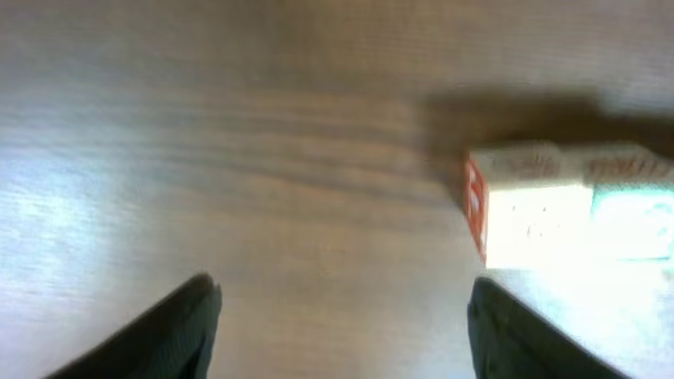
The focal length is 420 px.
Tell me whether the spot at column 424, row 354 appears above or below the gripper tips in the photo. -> Below.
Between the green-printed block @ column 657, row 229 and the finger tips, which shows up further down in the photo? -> The finger tips.
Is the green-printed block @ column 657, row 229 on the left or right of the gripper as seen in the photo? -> Right.
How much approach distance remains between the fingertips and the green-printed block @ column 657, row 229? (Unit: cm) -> 3.3 cm.
